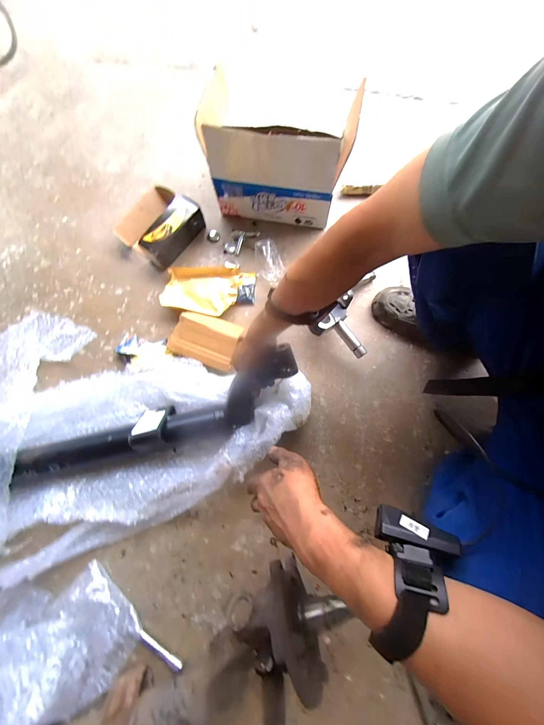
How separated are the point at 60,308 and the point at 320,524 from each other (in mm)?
805

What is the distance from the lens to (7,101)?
0.88m

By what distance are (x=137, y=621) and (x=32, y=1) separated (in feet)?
6.74

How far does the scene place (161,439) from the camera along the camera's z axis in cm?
52.4

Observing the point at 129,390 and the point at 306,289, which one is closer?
the point at 306,289

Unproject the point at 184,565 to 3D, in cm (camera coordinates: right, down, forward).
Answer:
(-17.6, 40.9, 54.2)

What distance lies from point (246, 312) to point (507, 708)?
644mm

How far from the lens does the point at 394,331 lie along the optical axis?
641 millimetres

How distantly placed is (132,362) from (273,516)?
1.618 ft

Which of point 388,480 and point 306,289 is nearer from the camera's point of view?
point 306,289

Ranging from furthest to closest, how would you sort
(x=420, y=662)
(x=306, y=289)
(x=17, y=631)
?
(x=17, y=631) → (x=306, y=289) → (x=420, y=662)

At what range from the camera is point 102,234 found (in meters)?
0.76

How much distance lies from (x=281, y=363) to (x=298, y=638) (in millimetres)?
397

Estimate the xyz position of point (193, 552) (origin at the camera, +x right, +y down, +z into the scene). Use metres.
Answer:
(-0.160, 0.388, 0.548)

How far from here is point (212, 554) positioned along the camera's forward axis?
0.55 metres

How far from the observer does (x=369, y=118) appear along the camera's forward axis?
0.94m

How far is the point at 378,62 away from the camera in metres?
0.75

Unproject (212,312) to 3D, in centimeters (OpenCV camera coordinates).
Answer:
(-14.6, -12.2, 65.8)

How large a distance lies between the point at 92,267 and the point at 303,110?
3.241ft

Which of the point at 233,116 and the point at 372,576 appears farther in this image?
the point at 233,116

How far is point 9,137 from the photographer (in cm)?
86.0

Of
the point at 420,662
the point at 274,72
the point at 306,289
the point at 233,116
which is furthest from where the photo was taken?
the point at 233,116

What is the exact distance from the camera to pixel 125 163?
841 millimetres
